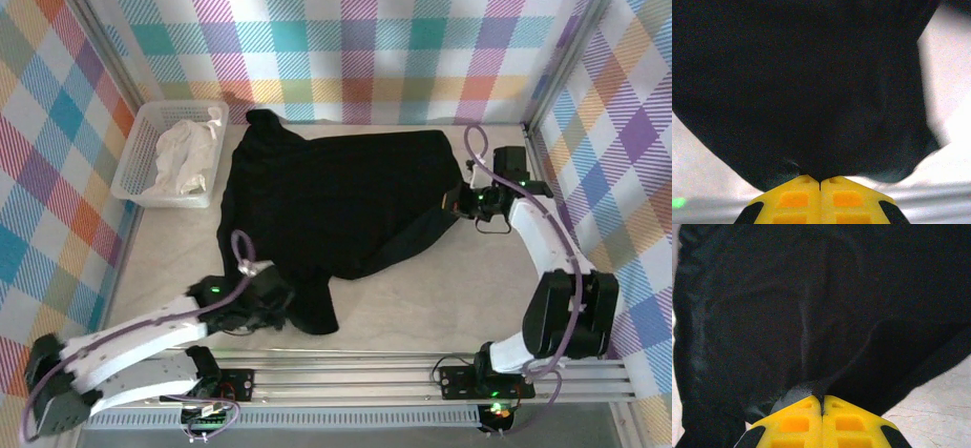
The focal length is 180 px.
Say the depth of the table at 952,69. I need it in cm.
18.8 cm
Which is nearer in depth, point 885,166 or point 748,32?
Point 748,32
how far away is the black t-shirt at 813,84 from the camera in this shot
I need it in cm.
16.3 cm
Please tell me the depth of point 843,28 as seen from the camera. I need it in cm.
16.1 cm
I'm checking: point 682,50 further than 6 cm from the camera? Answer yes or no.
Yes
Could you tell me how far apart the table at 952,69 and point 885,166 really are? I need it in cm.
12.2 cm
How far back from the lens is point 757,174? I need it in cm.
16.4 cm
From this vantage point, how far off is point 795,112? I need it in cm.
16.4 cm
